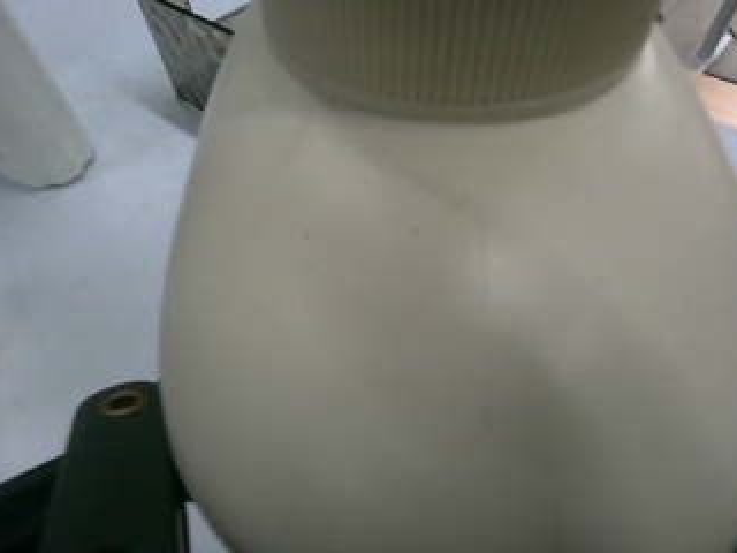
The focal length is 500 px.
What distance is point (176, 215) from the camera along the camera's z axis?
285 millimetres

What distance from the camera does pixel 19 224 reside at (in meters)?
0.286

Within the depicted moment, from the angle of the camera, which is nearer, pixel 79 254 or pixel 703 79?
pixel 79 254

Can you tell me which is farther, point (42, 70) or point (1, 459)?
point (42, 70)

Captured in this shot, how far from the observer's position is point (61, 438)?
211mm

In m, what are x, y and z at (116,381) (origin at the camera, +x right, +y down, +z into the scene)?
(-0.113, 0.047, 0.225)

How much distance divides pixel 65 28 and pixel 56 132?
19.6 centimetres

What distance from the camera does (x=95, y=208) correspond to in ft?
0.955

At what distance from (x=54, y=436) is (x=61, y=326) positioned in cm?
5.7

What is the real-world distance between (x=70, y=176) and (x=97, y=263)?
73mm

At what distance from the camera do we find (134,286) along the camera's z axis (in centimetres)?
25.6

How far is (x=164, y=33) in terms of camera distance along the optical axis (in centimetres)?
30.1

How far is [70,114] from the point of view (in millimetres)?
295

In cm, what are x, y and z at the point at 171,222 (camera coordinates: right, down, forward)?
(-11.1, -3.1, 28.2)

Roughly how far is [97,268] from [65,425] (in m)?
0.086

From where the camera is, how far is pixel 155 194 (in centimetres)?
29.6

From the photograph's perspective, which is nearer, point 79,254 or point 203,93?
point 79,254

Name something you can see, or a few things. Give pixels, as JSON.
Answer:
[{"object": "cream pump bottle", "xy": [473, 312]}]
